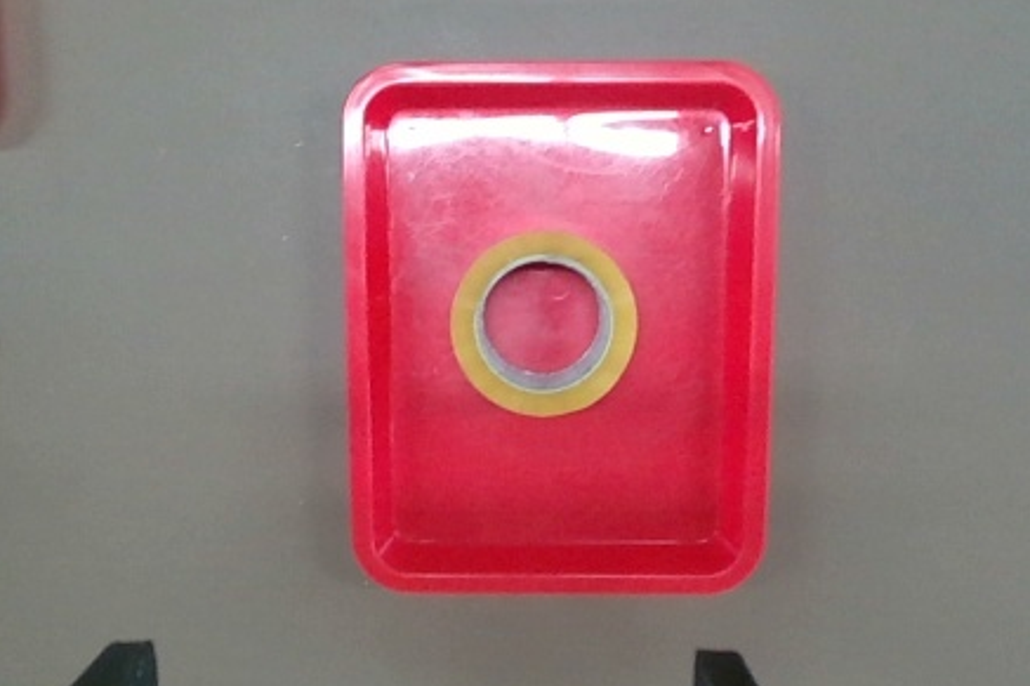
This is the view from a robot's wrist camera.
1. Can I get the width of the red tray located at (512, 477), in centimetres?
My estimate is 26.3 centimetres.
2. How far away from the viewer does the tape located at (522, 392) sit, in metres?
Depth: 0.559 metres.
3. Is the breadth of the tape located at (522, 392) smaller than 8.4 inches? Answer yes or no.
yes
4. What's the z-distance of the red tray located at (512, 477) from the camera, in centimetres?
Roughly 60.9 centimetres.
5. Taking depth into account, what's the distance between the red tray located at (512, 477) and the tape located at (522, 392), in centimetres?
About 7.8 centimetres.
